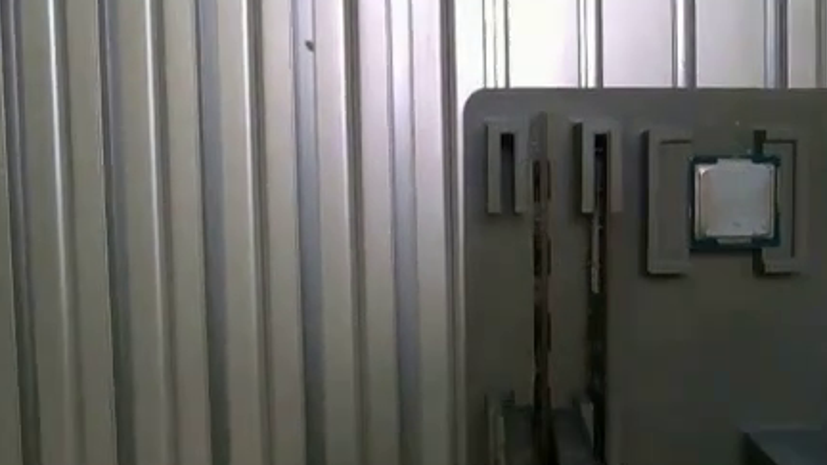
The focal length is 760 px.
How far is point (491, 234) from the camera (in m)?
0.306
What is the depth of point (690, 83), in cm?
31.3
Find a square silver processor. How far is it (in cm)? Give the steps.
Location: (734, 188)
Edge pixels: (693, 201), (776, 201)
Size in pixels = 776 - 693 = 83 px
Actual size ≈ 3.3 cm
Distance = focal length · actual size / size in pixels = 760 · 3.3 / 83 = 30.2 cm
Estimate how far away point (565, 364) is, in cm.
30.8
